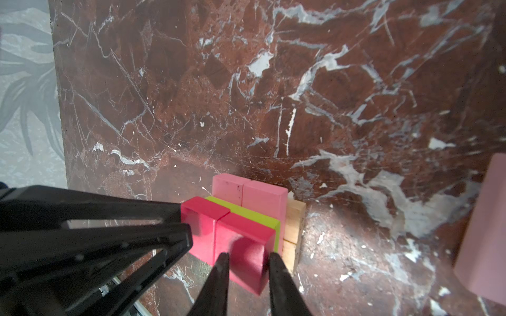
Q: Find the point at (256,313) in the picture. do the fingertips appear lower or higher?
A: higher
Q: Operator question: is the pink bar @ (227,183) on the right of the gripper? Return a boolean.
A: false
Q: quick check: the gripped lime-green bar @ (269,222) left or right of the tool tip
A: right
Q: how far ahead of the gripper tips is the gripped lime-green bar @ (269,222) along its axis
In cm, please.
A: about 2 centimetres
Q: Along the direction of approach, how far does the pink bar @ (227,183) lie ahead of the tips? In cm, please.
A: about 5 centimetres
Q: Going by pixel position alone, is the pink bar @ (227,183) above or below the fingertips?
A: above
